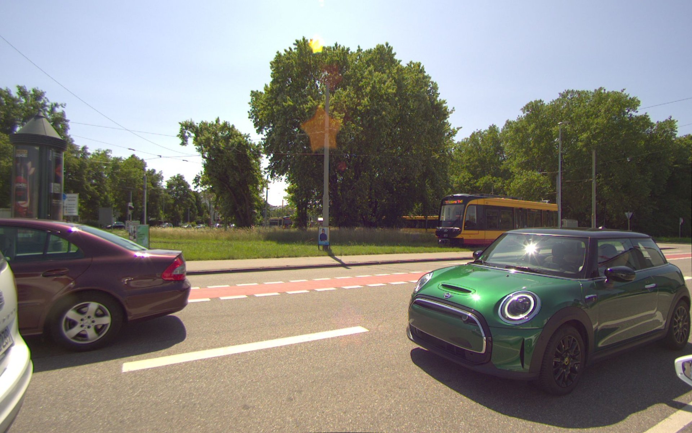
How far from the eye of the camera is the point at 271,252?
49.7 feet

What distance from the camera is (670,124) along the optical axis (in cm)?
5125

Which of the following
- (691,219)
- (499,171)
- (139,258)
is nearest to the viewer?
(139,258)

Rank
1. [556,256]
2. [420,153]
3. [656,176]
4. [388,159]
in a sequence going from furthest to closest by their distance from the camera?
1. [656,176]
2. [420,153]
3. [388,159]
4. [556,256]

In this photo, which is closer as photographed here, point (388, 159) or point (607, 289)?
point (607, 289)

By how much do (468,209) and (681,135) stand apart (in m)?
54.5

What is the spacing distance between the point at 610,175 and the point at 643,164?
4472mm

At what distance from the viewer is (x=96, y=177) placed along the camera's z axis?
252ft

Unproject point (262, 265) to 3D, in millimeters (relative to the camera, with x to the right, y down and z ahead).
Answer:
(-3009, 1564, 12410)

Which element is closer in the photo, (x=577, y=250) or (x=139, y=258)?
(x=139, y=258)

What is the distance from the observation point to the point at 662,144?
164 ft

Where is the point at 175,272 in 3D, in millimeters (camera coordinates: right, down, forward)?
(-2247, 665, 4598)

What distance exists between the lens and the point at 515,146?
214ft

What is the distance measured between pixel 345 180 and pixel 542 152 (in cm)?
3793

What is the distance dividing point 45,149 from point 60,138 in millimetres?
768

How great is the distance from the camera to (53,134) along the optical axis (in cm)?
1370

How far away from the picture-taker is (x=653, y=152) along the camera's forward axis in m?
50.4

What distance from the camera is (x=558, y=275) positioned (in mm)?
3500

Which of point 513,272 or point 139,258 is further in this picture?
point 139,258

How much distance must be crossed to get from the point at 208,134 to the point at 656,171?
60446 millimetres

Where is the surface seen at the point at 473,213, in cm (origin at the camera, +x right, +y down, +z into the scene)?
(790, -33, 2251)

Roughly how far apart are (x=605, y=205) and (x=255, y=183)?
163ft

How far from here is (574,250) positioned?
526 centimetres
